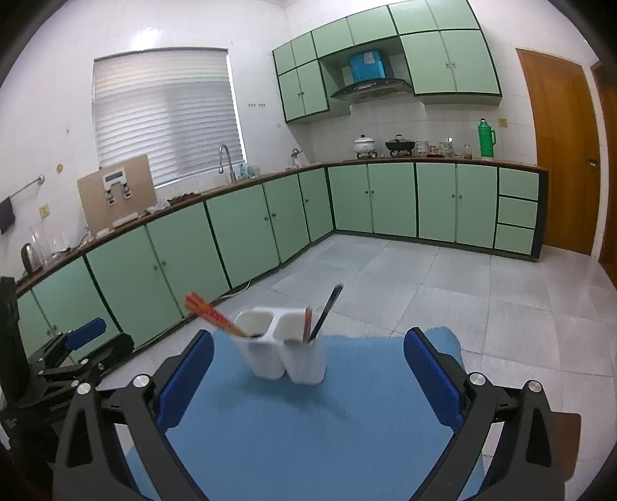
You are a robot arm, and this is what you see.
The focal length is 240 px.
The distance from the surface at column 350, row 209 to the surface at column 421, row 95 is 1.39 meters.
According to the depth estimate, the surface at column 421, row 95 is 1.50 meters from the camera.
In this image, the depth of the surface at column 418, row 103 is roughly 1.86 meters.
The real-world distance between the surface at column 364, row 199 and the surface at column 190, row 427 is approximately 2.28 meters.
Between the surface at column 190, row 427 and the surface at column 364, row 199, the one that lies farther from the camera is the surface at column 364, row 199.
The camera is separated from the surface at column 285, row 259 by 2.07 meters.
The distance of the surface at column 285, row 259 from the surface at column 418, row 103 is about 2.12 meters.
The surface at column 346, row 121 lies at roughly 2.49 meters from the camera.
